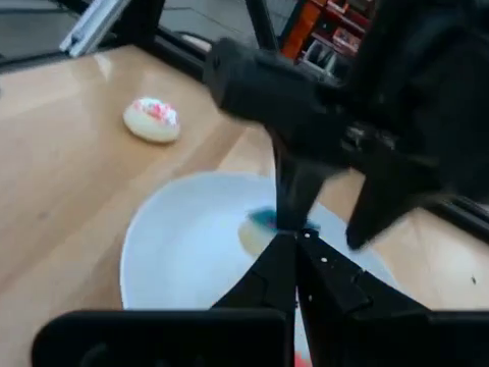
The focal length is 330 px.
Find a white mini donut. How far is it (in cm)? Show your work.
Pixel: (151, 115)
Edge pixels: (127, 107), (178, 133)
Size in the image = sqrt((178 - 127)**2 + (133 - 107)**2) = 57 px
True size ~ 4.8 cm
Depth = focal length * true size / size in the image = 330 * 4.8 / 57 = 27.8 cm
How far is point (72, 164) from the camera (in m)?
0.220
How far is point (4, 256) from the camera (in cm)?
15.5
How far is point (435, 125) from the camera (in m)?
0.122
